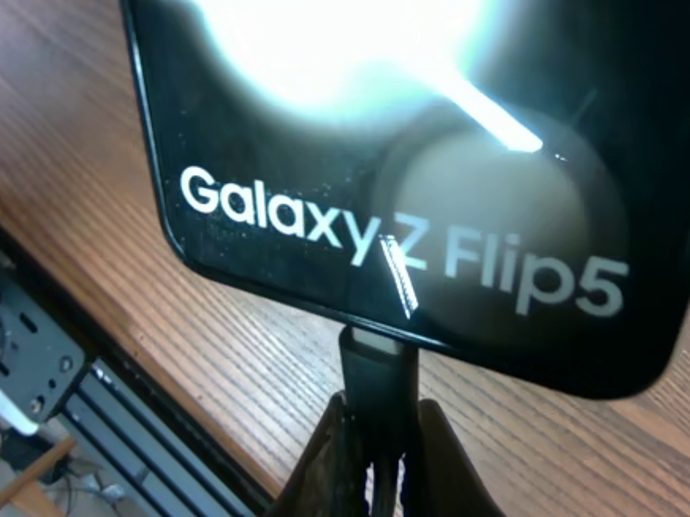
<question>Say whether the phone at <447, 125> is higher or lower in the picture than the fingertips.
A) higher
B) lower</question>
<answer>A)</answer>
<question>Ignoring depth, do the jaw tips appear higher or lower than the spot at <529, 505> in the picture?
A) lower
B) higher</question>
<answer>B)</answer>
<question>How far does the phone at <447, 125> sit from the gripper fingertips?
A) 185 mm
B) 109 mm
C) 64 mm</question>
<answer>C)</answer>
